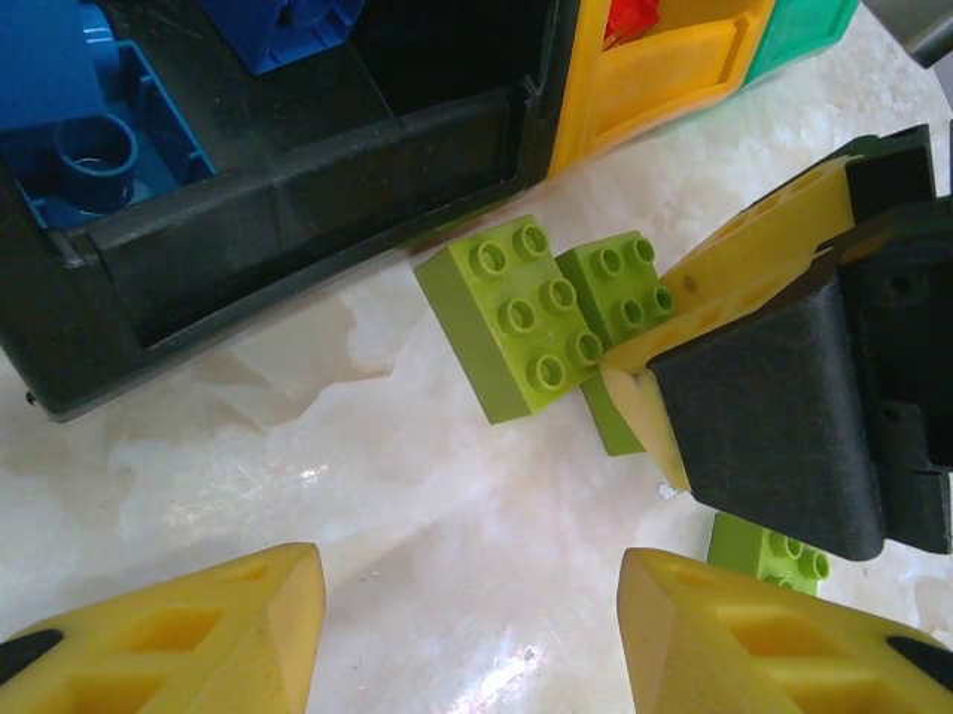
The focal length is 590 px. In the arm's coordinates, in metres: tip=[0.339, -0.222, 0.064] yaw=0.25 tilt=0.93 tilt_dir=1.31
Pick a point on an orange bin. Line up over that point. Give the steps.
Orange bin: at (630, 88)
Going straight down, the gripper lands at: (351, 569)
Offset right in the image ~ 0.054 m
Offset up in the image ~ 0.129 m
Image right, in the arm's axes = (cos(yaw), sin(yaw)) = (cos(0.25), sin(0.25)) = (0.969, 0.247)
Image up, in the arm's axes = (-sin(yaw), cos(yaw)) = (-0.247, 0.969)
Move = offset right * image right + offset up * image up = 0.054 * (0.969, 0.247) + 0.129 * (-0.247, 0.969) = (0.020, 0.138) m
New position = tip + move = (0.339, -0.222) + (0.020, 0.138) = (0.359, -0.084) m
Length of the move = sqrt(0.020**2 + 0.138**2) = 0.139 m
Lined up before moving (within 0.02 m)? 0.139 >= 0.02, so no
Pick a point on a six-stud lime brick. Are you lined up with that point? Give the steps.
Six-stud lime brick: at (501, 298)
Going straight down, the gripper lands at: (351, 569)
Offset right in the image ~ 0.028 m
Offset up in the image ~ 0.067 m
Image right, in the arm's axes = (cos(yaw), sin(yaw)) = (cos(0.25), sin(0.25)) = (0.969, 0.247)
Image up, in the arm's axes = (-sin(yaw), cos(yaw)) = (-0.247, 0.969)
Move = offset right * image right + offset up * image up = 0.028 * (0.969, 0.247) + 0.067 * (-0.247, 0.969) = (0.011, 0.072) m
New position = tip + move = (0.339, -0.222) + (0.011, 0.072) = (0.350, -0.150) m
Length of the move = sqrt(0.011**2 + 0.072**2) = 0.073 m
Lined up (within 0.02 m)? 0.073 >= 0.02, so no
